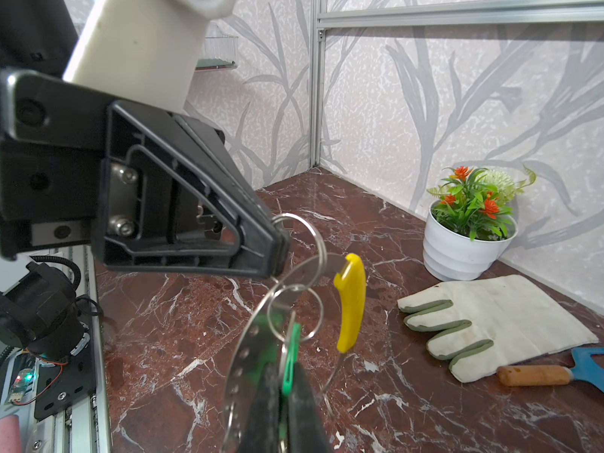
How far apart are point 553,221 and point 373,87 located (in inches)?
18.43

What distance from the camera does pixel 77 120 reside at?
0.085 meters

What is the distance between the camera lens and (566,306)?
478 mm

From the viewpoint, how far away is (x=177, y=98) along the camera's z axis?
122 mm

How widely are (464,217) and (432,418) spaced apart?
275mm

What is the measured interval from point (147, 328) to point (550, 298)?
27.37 inches

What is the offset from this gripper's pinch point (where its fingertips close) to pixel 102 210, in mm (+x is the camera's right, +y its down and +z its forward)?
(-74, -58, 6)

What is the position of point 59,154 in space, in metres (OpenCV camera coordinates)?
(-0.093, -0.026, 0.090)

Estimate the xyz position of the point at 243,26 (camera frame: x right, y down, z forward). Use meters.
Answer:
(-0.150, -0.470, 0.632)

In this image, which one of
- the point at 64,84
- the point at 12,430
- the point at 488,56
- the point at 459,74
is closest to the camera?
the point at 64,84

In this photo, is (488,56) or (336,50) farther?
(336,50)

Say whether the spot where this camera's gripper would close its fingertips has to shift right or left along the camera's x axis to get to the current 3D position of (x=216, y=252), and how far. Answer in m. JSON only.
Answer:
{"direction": "left", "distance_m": 0.022}

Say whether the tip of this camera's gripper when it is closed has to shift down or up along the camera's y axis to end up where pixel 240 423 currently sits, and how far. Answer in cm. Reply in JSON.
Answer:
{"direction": "down", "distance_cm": 1.8}

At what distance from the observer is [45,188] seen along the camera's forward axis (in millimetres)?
91

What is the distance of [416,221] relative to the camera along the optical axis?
662 millimetres

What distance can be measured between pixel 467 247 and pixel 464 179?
0.333 feet

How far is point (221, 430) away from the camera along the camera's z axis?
317 mm

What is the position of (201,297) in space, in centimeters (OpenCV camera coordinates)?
(-19.4, 12.7, 47.3)

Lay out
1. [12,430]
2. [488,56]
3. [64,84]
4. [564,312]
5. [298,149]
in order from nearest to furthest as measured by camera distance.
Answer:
[64,84] → [12,430] → [564,312] → [488,56] → [298,149]

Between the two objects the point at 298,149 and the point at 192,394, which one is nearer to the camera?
the point at 192,394

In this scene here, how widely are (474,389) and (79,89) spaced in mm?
491

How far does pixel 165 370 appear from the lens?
36.9cm

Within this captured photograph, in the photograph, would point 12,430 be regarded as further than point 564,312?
No

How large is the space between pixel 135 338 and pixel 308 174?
0.645 metres

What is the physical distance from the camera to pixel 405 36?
23.34 inches

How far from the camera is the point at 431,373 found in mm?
382

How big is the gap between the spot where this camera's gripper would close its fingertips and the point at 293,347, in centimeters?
1.6
